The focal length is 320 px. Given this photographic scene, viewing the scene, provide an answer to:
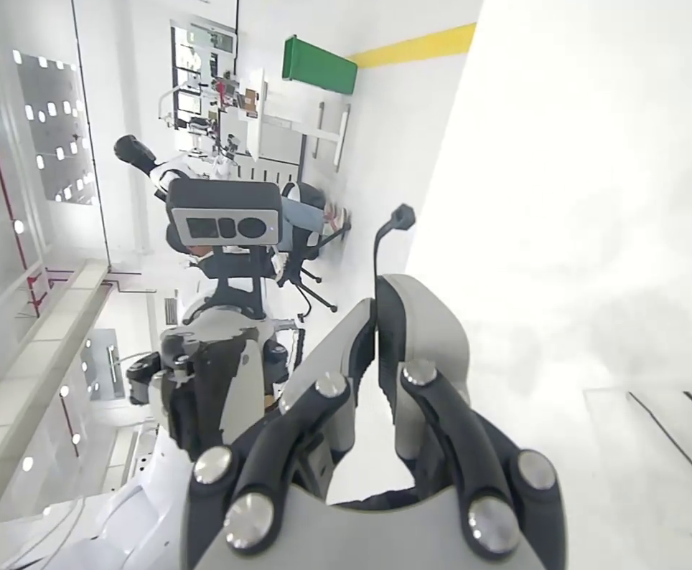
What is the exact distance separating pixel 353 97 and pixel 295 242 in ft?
3.77

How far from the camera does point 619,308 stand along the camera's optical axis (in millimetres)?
205

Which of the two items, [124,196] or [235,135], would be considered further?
[124,196]

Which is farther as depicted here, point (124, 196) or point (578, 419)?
point (124, 196)

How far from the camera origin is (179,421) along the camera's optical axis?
5.59 inches

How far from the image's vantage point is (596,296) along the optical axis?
0.716 ft

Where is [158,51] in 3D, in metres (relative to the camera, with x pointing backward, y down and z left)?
(-5.945, -3.978, 3.157)

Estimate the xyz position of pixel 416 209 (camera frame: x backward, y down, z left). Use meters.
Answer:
(-1.570, -0.373, -0.359)

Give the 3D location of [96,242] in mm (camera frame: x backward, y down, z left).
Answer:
(-6631, -791, 4715)

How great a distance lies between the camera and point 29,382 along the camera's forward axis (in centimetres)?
486.4

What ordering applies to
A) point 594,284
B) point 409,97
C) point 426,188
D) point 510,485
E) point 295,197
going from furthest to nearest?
point 295,197 → point 409,97 → point 426,188 → point 594,284 → point 510,485

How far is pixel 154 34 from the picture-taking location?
5.86 m

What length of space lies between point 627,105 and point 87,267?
8.14 metres

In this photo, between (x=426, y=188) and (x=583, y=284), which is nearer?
(x=583, y=284)

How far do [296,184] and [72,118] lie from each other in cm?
544.6

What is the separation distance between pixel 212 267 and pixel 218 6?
7.71 m

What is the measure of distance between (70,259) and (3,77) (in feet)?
9.58

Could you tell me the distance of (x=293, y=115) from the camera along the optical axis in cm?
393.4

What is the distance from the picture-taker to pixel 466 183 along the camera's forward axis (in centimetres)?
35.2

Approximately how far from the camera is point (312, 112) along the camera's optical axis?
3306 mm

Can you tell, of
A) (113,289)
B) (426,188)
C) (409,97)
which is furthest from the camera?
(113,289)

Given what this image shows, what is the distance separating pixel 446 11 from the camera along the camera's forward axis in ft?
4.66

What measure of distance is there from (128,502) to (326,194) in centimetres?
271.5
